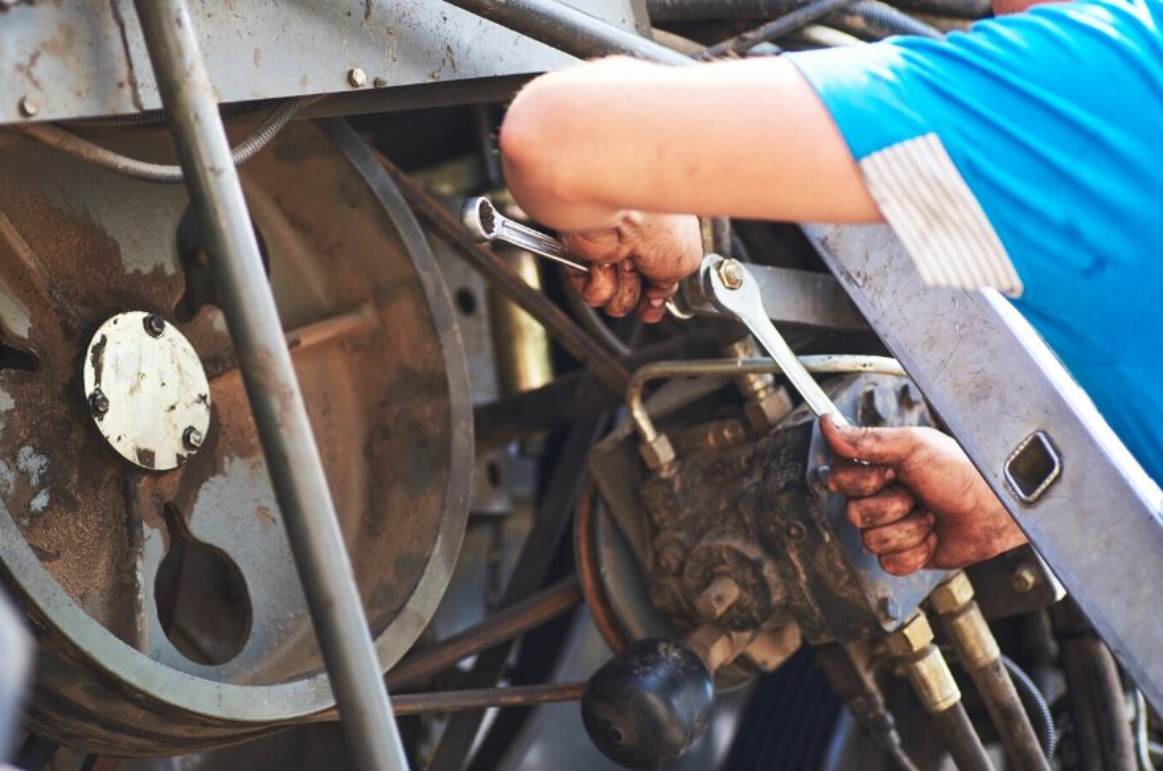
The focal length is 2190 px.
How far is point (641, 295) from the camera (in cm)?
137.0
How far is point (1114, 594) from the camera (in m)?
1.181
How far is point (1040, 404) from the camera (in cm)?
123.4
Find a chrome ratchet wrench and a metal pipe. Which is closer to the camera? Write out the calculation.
Chrome ratchet wrench: pixel (524, 238), depth ≈ 129.5 cm
Metal pipe: pixel (735, 372), depth ≈ 157.6 cm
Compare the depths: 129.5 < 157.6
Closer to the camera: chrome ratchet wrench
